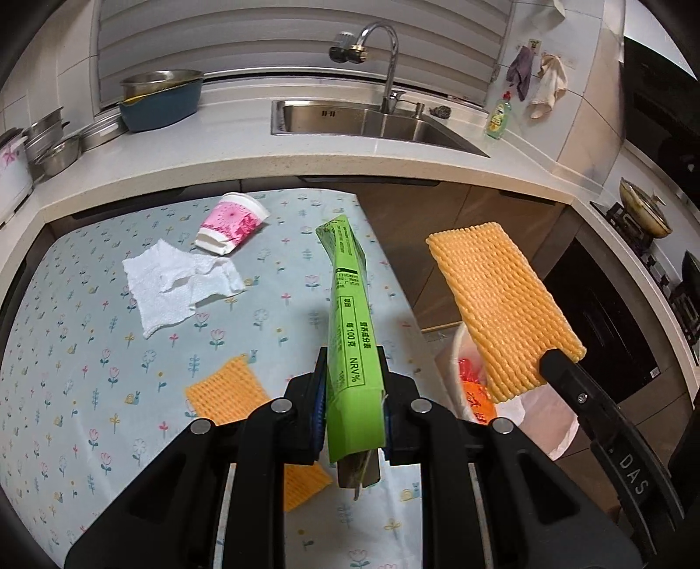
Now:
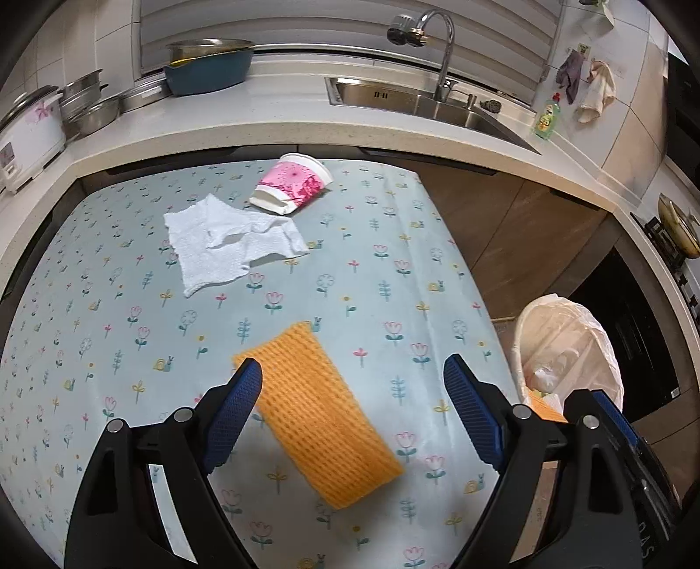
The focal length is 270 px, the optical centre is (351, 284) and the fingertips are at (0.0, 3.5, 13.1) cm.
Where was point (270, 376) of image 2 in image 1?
[214, 404]
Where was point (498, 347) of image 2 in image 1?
[430, 363]
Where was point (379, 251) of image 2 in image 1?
[310, 281]
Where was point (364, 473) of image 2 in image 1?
[297, 484]
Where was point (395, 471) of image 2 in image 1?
[323, 482]
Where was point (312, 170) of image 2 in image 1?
[248, 209]
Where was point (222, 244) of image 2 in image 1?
[172, 288]
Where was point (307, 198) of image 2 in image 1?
[245, 236]
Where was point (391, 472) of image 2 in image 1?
[320, 483]
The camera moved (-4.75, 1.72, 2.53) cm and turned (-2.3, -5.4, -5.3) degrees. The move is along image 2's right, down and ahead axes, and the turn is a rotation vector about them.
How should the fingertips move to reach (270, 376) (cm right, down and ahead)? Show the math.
Match in image 1: (214, 404)
Lens distortion: too large to triangulate
Depth by eye: about 18.2 cm
Right of the camera: about -5.9 cm
Down from the camera: about 6.7 cm
From the fingertips = (right, down, depth) - fingertips = (-5.9, 6.7, 18.2) - (0.0, 3.5, 13.1) = (-5.9, 3.2, 5.1) cm
If I closed now, would that point be between the fingertips? no
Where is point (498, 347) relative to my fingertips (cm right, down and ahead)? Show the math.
Match in image 1: (430, 363)
Lens distortion: too large to triangulate
Depth by eye: about 23.3 cm
Right of the camera: about 14.5 cm
Down from the camera: about 6.3 cm
From the fingertips = (right, down, depth) - fingertips = (14.5, 6.3, 23.3) - (0.0, 3.5, 13.1) = (14.5, 2.8, 10.2) cm
If I closed now, would that point be between the fingertips? no
